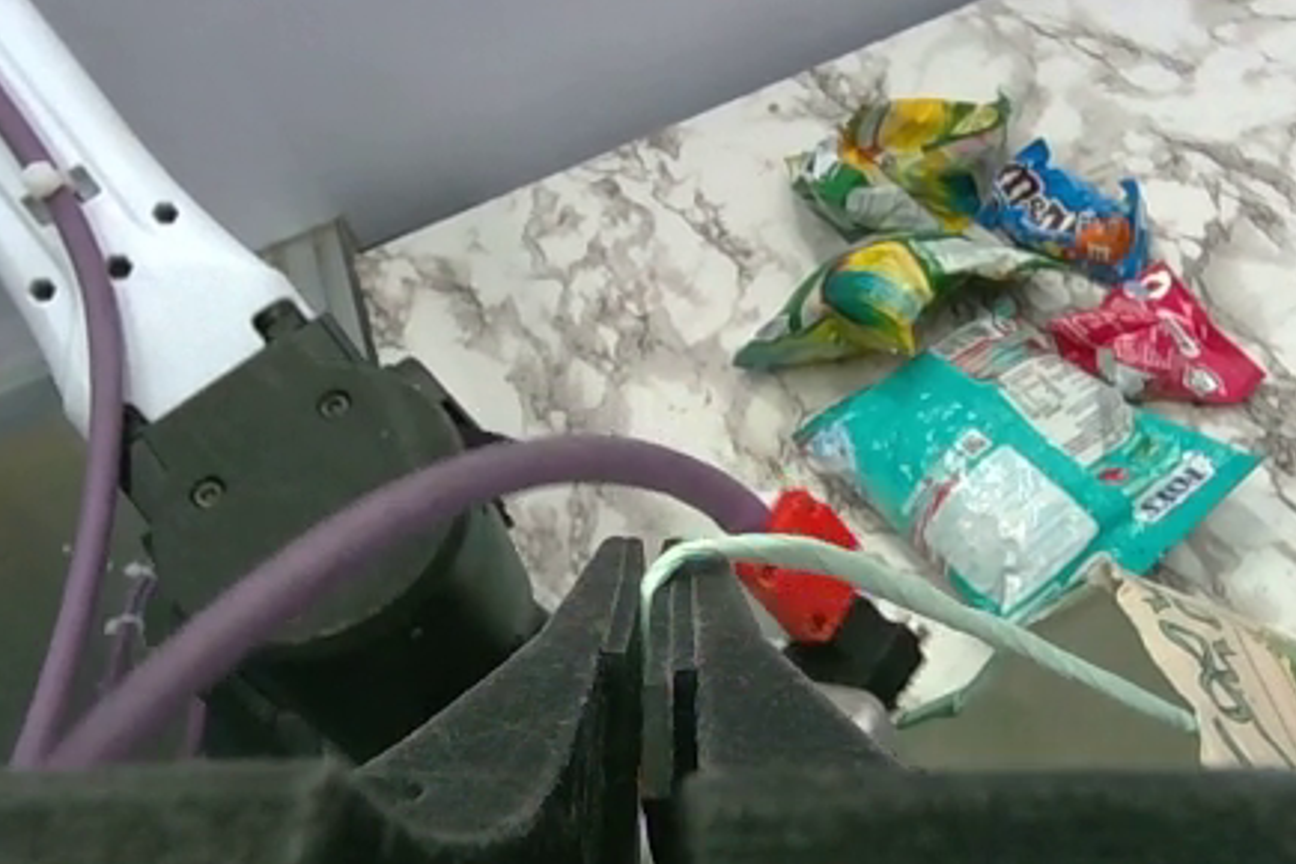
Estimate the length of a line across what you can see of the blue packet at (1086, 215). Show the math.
Actual span ≈ 9.5 cm
Edges: (995, 175), (1147, 243)
Apparent span = √((1147 − 995)² + (243 − 175)²) = 167 px
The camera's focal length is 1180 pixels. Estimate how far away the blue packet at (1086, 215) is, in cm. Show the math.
Distance from the camera = focal length × actual span / apparent span = 1180 × 9.5 / 167 = 67.1 cm
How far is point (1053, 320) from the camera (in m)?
0.618
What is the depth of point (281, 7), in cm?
71.9
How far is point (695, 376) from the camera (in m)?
0.649
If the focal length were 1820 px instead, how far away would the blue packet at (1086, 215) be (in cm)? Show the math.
Distance from the camera = focal length × actual span / apparent span = 1820 × 9.5 / 167 = 103.5 cm
